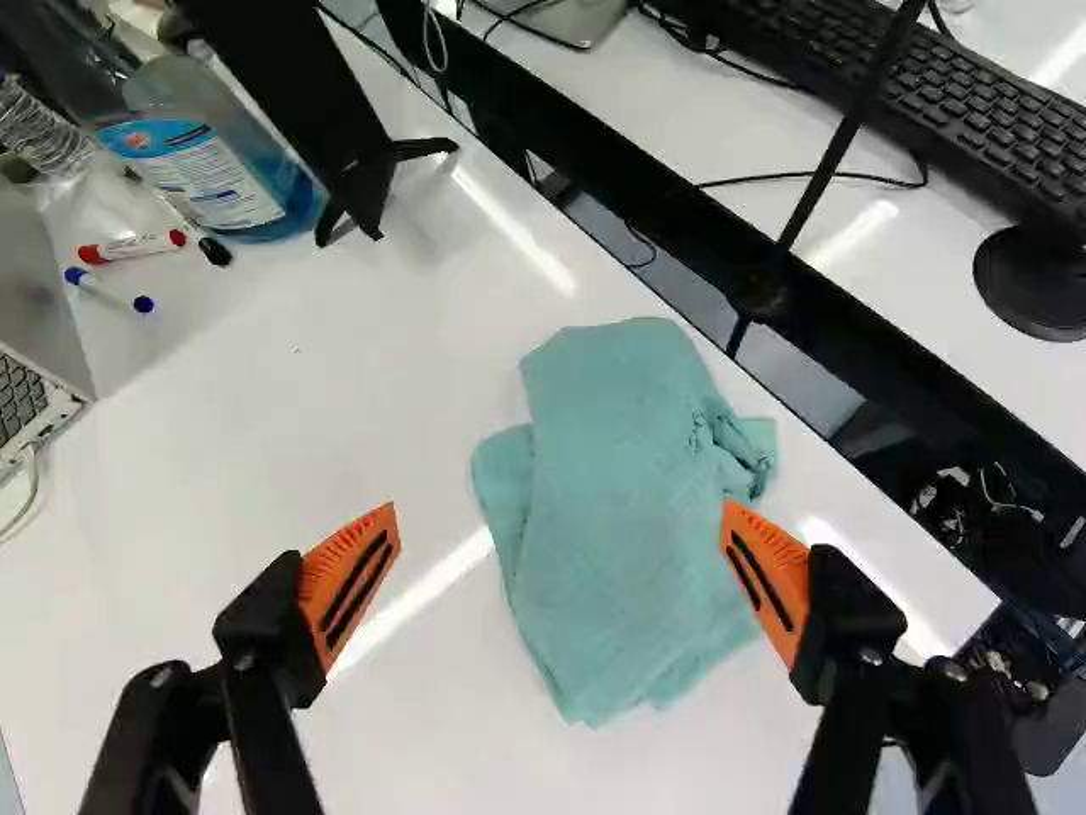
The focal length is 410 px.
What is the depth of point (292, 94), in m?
0.218
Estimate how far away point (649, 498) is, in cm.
22.3
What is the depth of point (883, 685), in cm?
9.7
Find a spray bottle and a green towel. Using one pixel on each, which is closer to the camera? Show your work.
Spray bottle: at (211, 162), depth ≈ 29.4 cm
Green towel: at (620, 527), depth ≈ 22.3 cm
Compare the depths: 22.3 < 29.4
Answer: green towel
